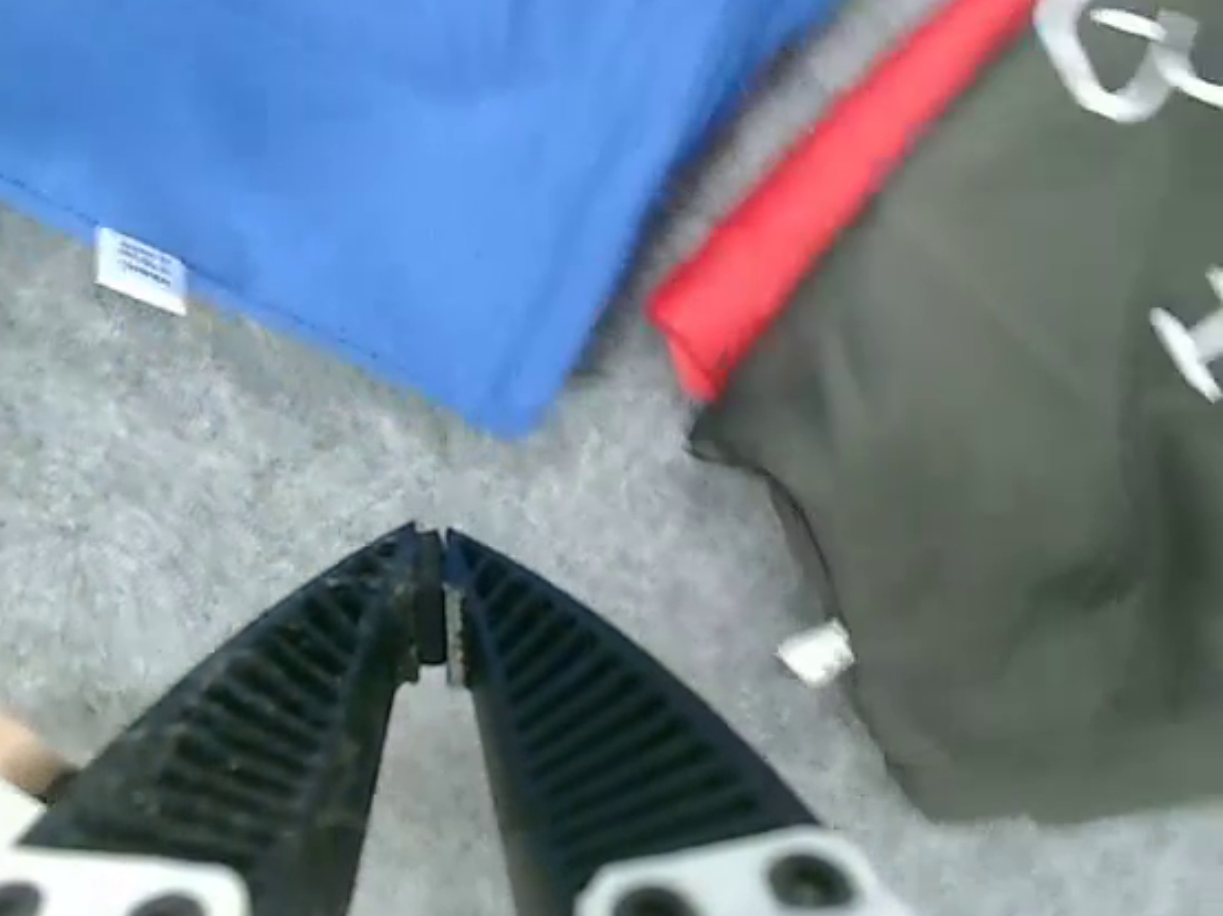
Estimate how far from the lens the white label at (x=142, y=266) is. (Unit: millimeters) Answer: approx. 202 mm
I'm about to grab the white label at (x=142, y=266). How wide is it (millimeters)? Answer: approx. 11 mm
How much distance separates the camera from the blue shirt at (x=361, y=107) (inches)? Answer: approx. 7.6 in
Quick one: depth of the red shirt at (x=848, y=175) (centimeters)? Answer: approx. 19.1 cm
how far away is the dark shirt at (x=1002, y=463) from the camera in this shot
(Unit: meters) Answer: approx. 0.178 m
